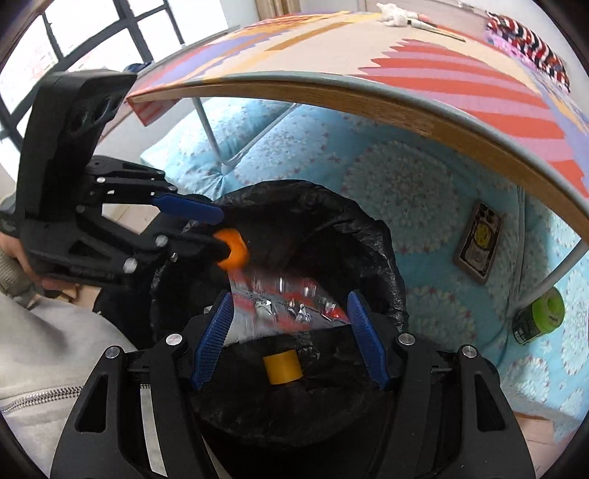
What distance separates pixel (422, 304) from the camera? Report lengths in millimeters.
approximately 279 millimeters
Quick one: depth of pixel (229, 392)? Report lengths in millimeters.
approximately 188 millimeters
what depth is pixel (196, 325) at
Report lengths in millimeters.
approximately 84 millimeters
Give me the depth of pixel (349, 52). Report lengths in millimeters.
approximately 133 millimeters
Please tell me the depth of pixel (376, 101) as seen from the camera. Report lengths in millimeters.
approximately 94 millimeters
